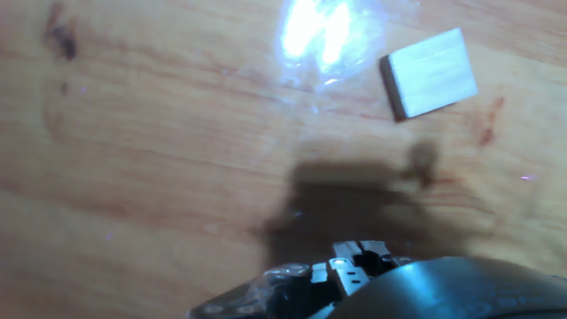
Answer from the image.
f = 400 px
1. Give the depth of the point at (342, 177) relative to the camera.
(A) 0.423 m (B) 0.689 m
A
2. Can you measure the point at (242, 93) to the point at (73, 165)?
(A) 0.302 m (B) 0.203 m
B
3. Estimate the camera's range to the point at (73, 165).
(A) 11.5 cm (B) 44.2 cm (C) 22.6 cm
B
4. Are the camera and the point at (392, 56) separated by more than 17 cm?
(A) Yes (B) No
A
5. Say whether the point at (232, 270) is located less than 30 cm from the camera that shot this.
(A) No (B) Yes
A
